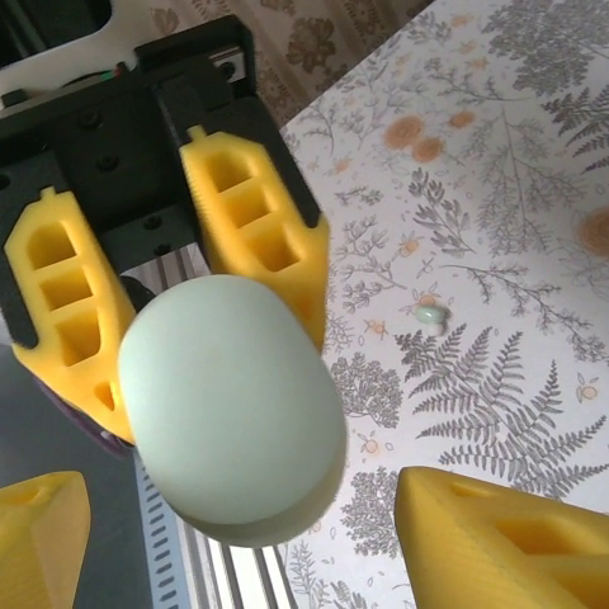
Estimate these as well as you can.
**What forward distance along the gripper's pointing direction separates the fingertips from the case at (232, 406)?**
0.7 centimetres more.

**Estimate the vertical offset, in the gripper's own frame, from the end-effector axis to the case at (232, 406).**
Nudge it 1.5 centimetres up.

